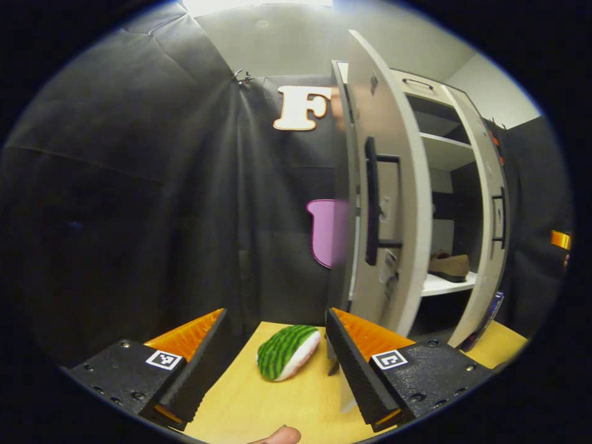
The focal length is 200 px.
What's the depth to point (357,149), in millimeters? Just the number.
380

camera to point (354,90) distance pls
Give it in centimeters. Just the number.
33.9

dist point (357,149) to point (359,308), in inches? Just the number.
14.0

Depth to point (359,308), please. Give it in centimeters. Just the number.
31.0

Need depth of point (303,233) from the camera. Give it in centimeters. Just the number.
75.8

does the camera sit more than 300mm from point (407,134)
Nope

